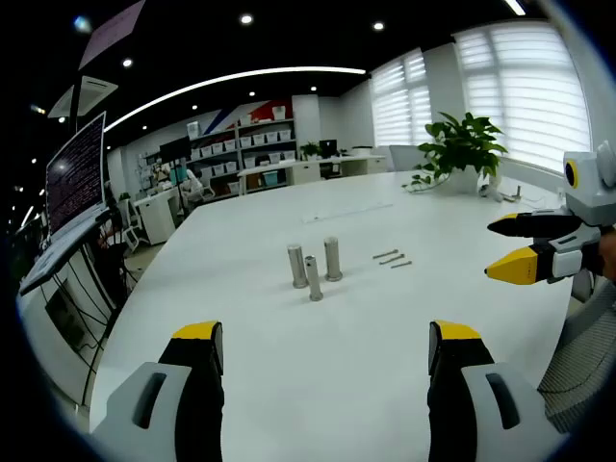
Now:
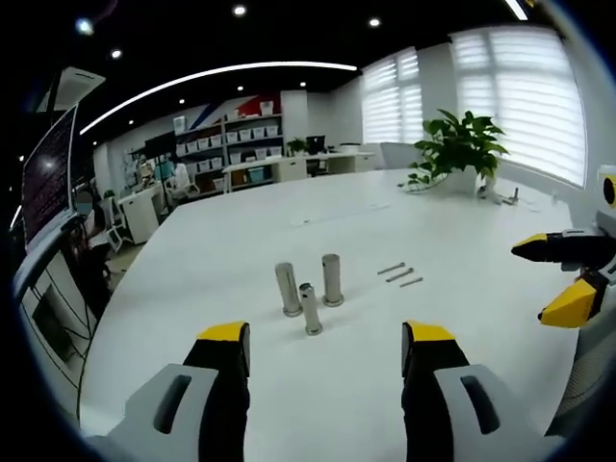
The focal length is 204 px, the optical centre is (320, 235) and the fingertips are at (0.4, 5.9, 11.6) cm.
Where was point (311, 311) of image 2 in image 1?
[314, 278]
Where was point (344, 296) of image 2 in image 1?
[342, 273]
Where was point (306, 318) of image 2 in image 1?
[311, 288]
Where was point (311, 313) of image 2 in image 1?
[314, 280]
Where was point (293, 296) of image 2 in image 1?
[301, 273]
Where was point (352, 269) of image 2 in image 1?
[352, 254]
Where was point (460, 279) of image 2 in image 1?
[448, 263]
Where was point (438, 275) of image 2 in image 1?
[430, 261]
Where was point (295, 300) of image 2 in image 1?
[302, 276]
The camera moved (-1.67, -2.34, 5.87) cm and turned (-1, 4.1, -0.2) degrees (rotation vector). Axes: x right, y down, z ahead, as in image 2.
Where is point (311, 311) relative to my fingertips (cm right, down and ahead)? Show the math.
In image 1: (314, 278)
Lens distortion: small
Without the rotation = (314, 278) rotated by (1, -4.1, 0.2) degrees = (299, 274)
Shift in y = 274 - 311 = -37 px
Pixels from centre = 274 - 235 = 39 px
Depth = (focal length * move down - pixels from centre * move ahead) / shift = (204 * (-2.34) - 39 * 5.87) / (-37) = (-477.36 - 228.93) / (-37) = -706.29 / (-37) = 19.1 cm
Right of the camera ~ -0.8 cm
Down from the camera ~ 7.4 cm
From the fingertips = (right, down, depth) - fingertips = (-0.8, 7.4, 19.1) - (0.4, 5.9, 11.6) = (-1.2, 1.5, 7.5) cm
Is that point where the fingertips would close? no
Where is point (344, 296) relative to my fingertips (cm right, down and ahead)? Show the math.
In image 1: (342, 273)
Lens distortion: too large to triangulate
Depth ~ 25.4 cm
Right of the camera ~ 3.0 cm
Down from the camera ~ 7.9 cm
From the fingertips = (right, down, depth) - fingertips = (3.0, 7.9, 25.4) - (0.4, 5.9, 11.6) = (2.6, 2.0, 13.8) cm
Is that point where the fingertips would close? no
